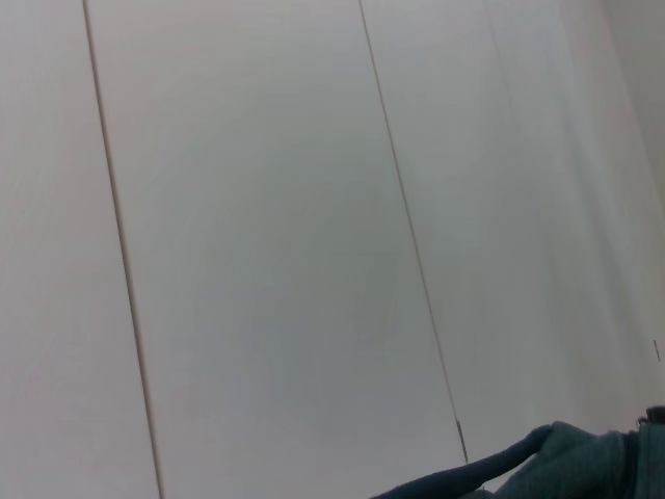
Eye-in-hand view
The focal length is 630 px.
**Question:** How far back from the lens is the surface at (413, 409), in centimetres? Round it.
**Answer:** Approximately 63 cm.

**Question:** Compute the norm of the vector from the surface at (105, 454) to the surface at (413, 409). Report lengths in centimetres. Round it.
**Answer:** Approximately 32 cm.

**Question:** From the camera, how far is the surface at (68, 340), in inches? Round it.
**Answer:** Approximately 16 in.

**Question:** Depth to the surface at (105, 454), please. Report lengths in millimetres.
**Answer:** Approximately 400 mm.

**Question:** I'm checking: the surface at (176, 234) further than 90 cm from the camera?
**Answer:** No.

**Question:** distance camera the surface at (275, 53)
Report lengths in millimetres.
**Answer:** Approximately 624 mm.

